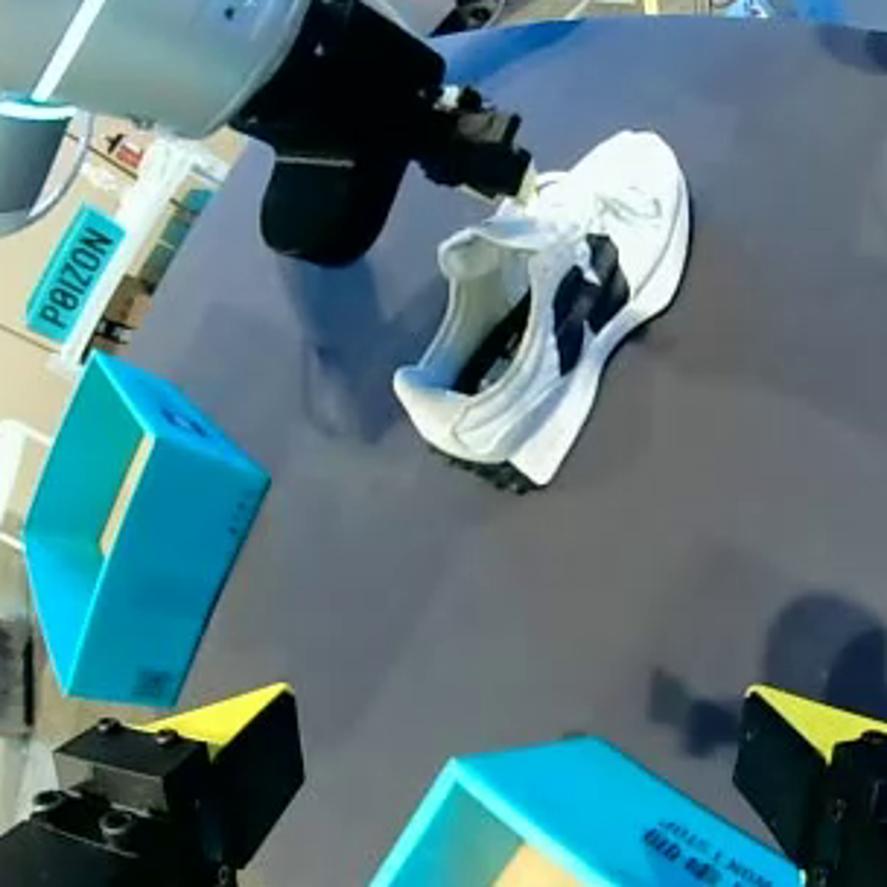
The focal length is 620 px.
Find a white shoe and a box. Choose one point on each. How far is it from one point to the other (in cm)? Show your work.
White shoe: at (570, 266), depth ≈ 37.8 cm
Box: at (558, 835), depth ≈ 21.5 cm
Offset across the image ≈ 27.5 cm
Depth offset = 37.8 - 21.5 = 16.3 cm
Straight-line distance = √(offset across the image² + depth offset²) = √(27.5² + 16.3²) = 32.0 cm
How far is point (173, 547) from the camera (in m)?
0.53
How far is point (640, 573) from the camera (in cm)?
37.8
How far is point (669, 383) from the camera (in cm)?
40.8
